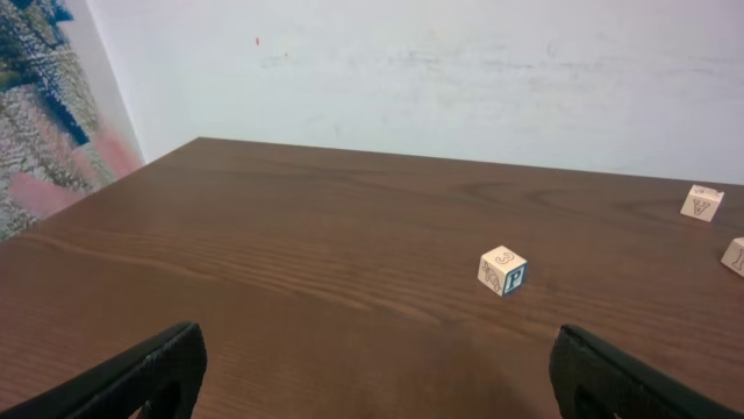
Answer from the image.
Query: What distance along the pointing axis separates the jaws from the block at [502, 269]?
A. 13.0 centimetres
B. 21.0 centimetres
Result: B.
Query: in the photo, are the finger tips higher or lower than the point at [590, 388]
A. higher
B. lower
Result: A.
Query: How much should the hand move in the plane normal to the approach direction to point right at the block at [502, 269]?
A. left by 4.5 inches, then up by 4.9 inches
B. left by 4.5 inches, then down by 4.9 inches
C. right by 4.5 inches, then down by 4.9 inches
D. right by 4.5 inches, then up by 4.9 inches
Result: C.
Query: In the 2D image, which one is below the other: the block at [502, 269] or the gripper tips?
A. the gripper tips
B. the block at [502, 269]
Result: A.
